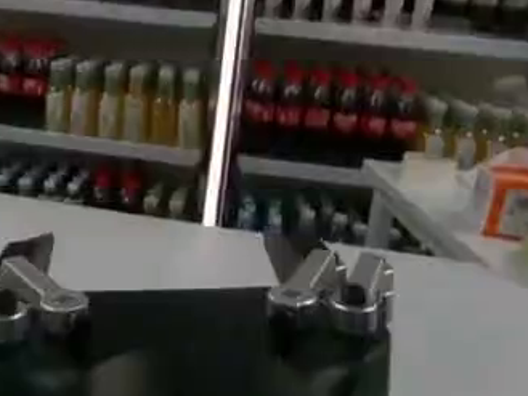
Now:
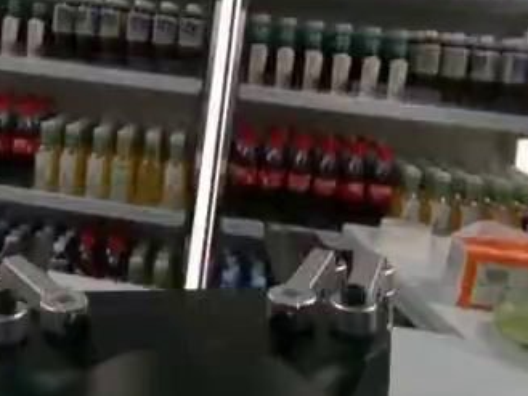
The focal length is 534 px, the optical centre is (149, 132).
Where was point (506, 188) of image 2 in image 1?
out of view
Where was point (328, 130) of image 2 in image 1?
[348, 64]
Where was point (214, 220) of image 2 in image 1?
[230, 158]
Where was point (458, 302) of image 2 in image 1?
[484, 231]
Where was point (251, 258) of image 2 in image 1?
[268, 198]
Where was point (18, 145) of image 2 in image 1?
[28, 86]
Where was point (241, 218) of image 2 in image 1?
[258, 156]
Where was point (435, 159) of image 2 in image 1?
[462, 92]
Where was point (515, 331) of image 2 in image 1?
out of view
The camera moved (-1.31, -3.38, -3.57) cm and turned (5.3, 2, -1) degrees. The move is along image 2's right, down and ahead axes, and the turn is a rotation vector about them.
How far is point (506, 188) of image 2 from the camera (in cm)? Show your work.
In image 1: out of view, so can't triangulate
Estimated depth ~ 133.4 cm
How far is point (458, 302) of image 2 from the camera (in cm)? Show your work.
In image 1: (484, 231)
Lens distortion: small
With the camera's turn undone = (484, 231) rotated by (-5.3, -2, 1) degrees = (463, 286)
Shift in y = 286 - 302 = -16 px
Pixels from centre = 286 - 132 = 154 px
Depth = (focal length * move down - pixels from centre * move ahead) / shift = (534 * (-3.38) - 154 * (-3.57)) / (-16) = (-1804.92 - (-549.78)) / (-16) = -1255.14 / (-16) = 78.4 cm
